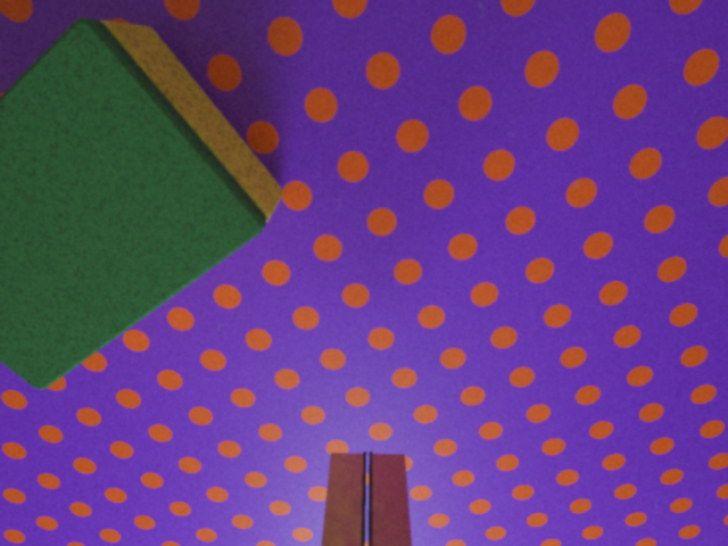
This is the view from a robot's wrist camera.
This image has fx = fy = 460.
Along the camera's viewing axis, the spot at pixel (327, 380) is 17.0 cm out.
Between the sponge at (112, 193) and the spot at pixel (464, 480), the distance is 16.8 cm.
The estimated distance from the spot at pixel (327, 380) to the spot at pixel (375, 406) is 2.2 cm.
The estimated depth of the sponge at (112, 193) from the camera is 10.7 cm.
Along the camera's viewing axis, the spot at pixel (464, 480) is 19.2 cm out.
